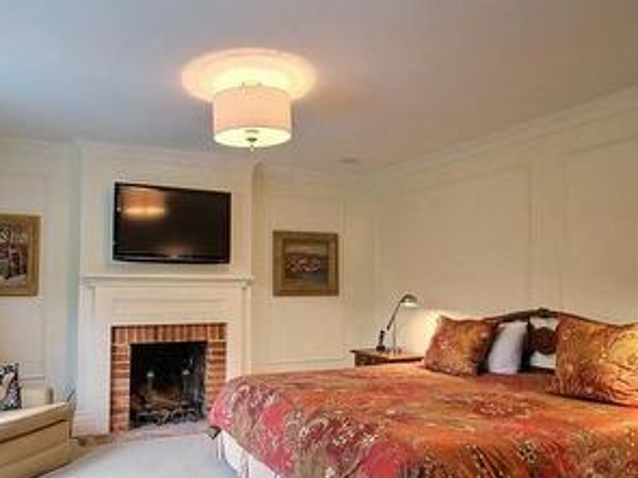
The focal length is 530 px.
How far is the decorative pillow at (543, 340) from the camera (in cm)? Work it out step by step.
Endpoints: (544, 317), (541, 369)
Real size: about 36.7 cm
Size in the image = sqrt((544 - 541)^2 + (369 - 317)^2) = 52 px
Distance from the camera = focal length * real size / size in the image = 530 * 36.7 / 52 = 374.1 cm
